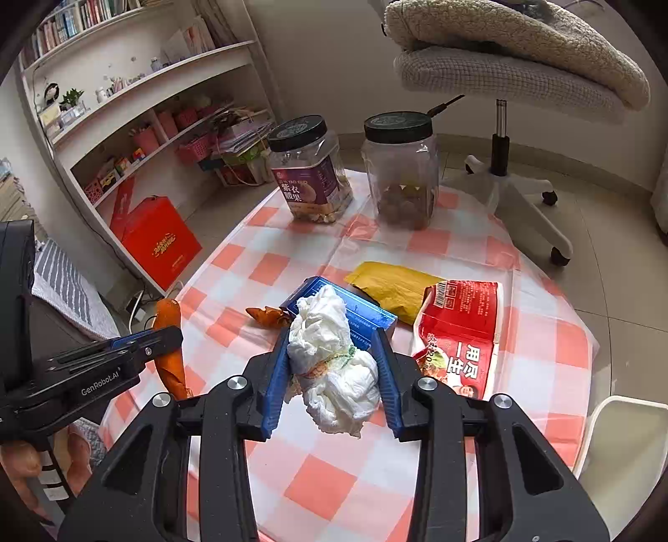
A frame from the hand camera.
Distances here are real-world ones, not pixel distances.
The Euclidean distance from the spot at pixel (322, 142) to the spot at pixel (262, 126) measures 997 mm.
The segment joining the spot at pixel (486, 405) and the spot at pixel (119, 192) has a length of 1285 mm.
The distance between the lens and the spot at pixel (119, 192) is 789 mm.
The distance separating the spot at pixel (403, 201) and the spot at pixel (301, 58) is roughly 1119 mm.
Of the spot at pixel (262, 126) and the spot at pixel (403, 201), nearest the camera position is the spot at pixel (403, 201).
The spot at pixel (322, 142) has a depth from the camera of 343 mm.
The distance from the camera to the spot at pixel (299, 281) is 364 mm.
